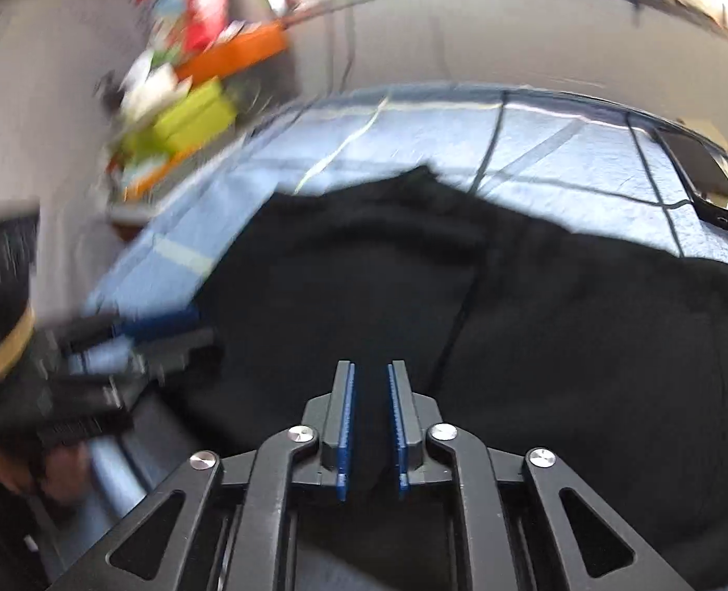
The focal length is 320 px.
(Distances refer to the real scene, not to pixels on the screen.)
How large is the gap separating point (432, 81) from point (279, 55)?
36.7 cm

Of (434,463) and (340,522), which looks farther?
(340,522)

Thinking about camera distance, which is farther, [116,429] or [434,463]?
[116,429]

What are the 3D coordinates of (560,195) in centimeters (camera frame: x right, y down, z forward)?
(14.4, -7.3, 19.7)

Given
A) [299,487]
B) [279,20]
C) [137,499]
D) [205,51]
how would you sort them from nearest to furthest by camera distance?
[299,487]
[137,499]
[205,51]
[279,20]

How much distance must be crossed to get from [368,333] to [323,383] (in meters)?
0.033

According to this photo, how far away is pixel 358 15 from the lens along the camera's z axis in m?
0.472

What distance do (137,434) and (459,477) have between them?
0.661 feet

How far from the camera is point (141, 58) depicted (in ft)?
1.151

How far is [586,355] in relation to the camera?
0.117 metres

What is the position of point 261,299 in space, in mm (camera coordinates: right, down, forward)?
(-64, 3, 196)

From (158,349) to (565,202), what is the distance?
0.881 ft

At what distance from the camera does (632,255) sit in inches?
5.26

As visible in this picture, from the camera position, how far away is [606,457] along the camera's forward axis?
8.6 centimetres

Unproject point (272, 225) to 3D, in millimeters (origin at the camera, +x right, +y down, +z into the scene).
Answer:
(-73, -56, 245)

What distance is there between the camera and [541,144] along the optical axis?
24.6 centimetres

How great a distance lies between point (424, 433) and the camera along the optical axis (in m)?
0.080

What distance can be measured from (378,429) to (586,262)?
13.7 centimetres

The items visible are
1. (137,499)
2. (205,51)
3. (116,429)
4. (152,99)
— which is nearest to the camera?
(116,429)

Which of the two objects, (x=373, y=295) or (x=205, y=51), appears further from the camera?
(x=205, y=51)

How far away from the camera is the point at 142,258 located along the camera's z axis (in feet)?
0.991

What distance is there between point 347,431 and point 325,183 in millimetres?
250

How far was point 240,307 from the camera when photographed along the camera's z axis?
0.198 meters
